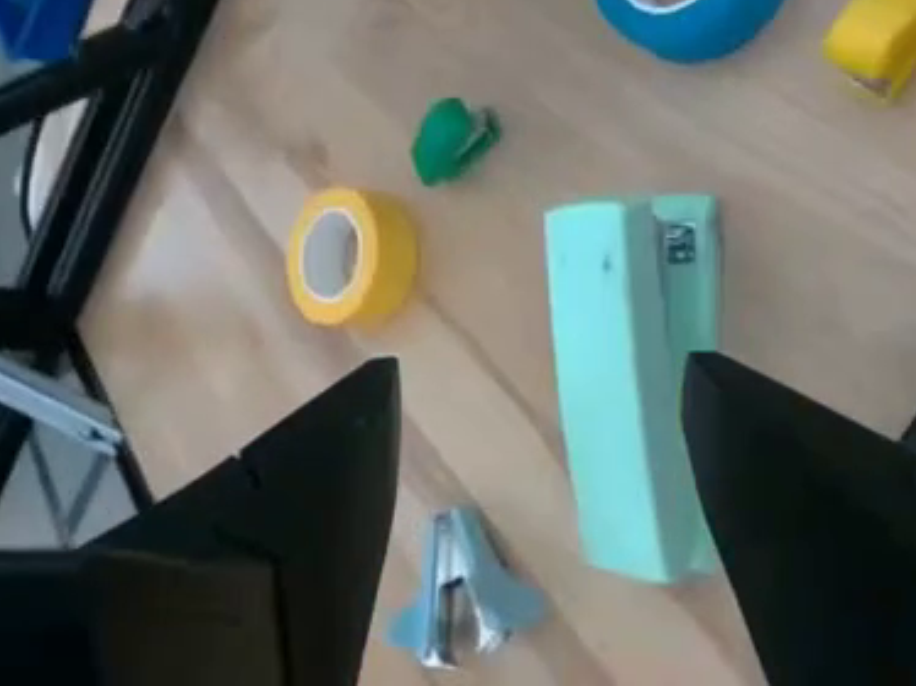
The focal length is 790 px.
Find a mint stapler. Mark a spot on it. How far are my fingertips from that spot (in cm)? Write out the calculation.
Where the fingertips would meet: pixel (541, 384), depth ≈ 10.9 cm
Mint stapler: pixel (640, 388), depth ≈ 22.3 cm
Ahead = object depth - fingertip depth = 22.3 - 10.9 = 11.4 cm
Right of the fingertips ≈ 3.9 cm
Down from the fingertips ≈ 2.1 cm
Straight-line distance = √(ahead² + right² + down²) = √(11.4² + 3.9² + 2.1²) = 12.2 cm
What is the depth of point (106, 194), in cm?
52.4
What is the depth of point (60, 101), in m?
0.464
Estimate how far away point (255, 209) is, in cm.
43.7
